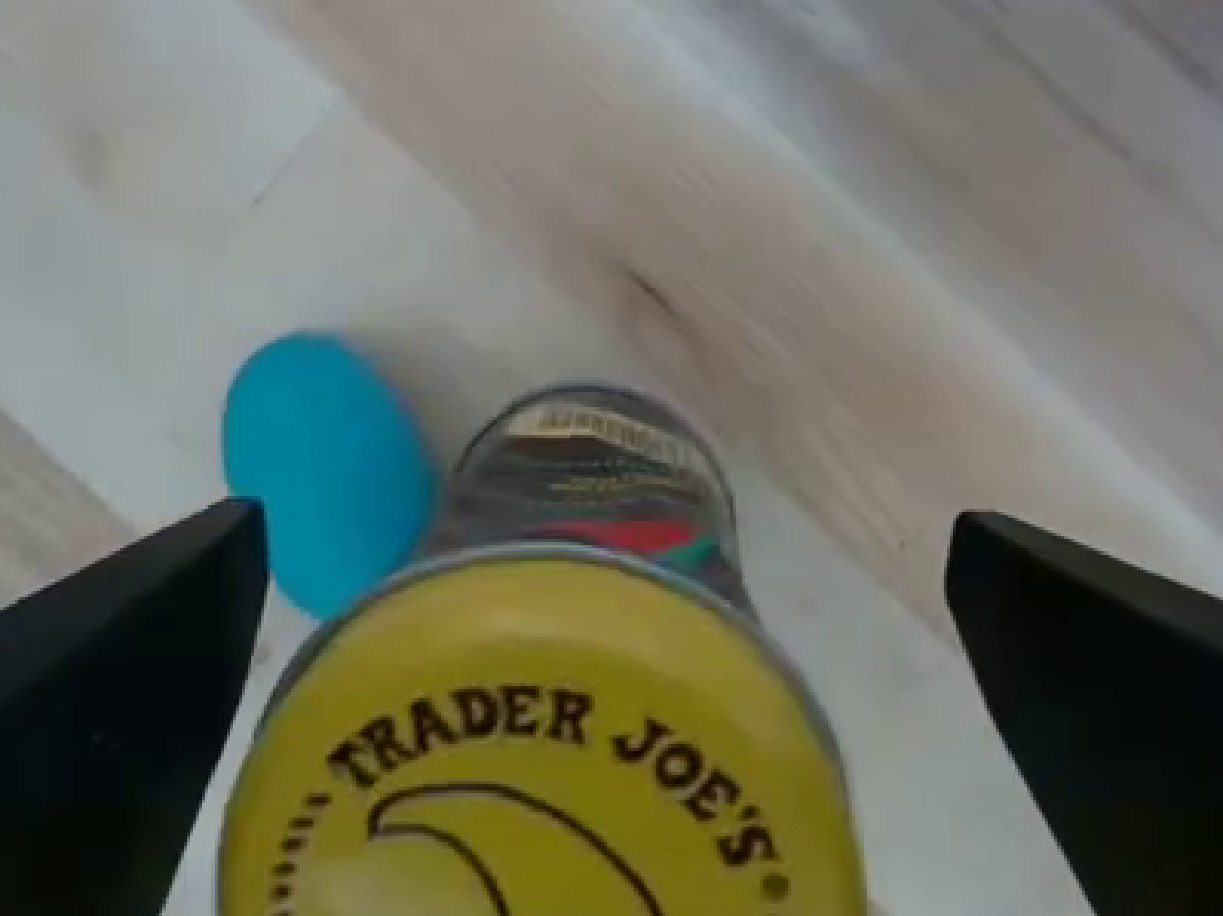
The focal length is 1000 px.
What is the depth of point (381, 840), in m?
0.064
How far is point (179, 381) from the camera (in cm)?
18.2
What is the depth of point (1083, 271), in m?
0.161
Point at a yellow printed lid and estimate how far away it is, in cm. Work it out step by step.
Location: (544, 755)
Endpoints: (262, 738), (822, 738)
Span in pixels = 822 - 262 = 560 px
Actual span ≈ 3.7 cm
Distance from the camera = focal length · actual span / span in pixels = 1000 · 3.7 / 560 = 6.6 cm
